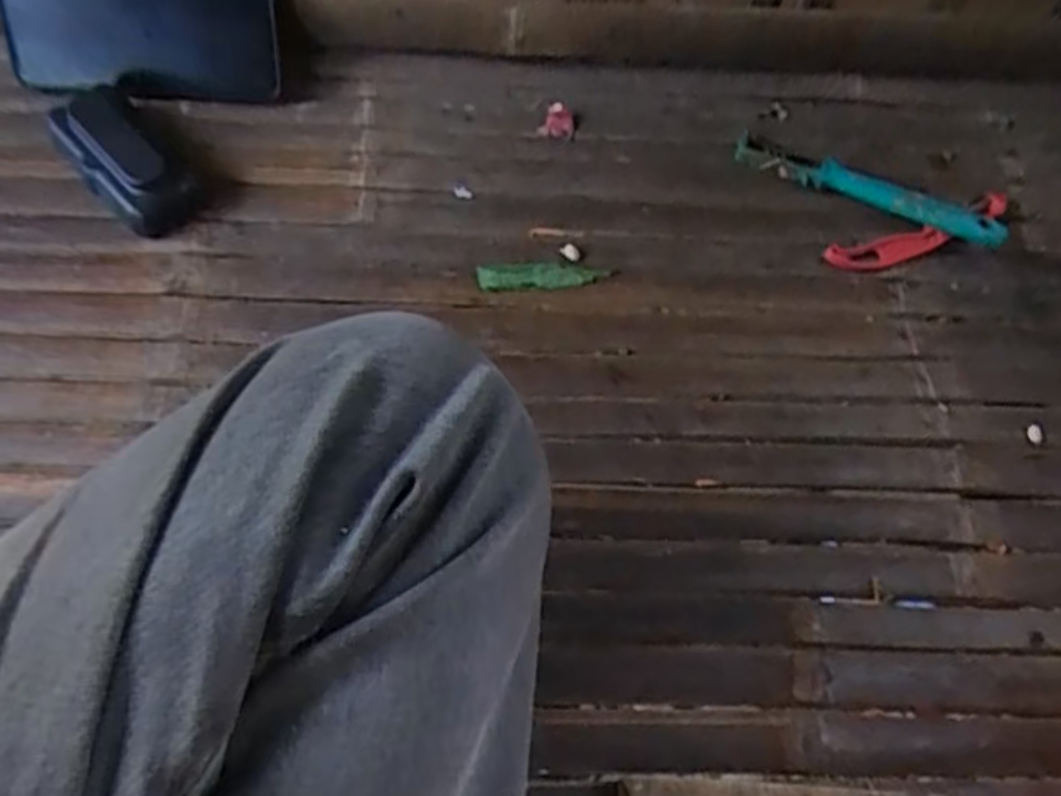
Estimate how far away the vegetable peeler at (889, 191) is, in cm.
53.4
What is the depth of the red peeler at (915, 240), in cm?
53.5
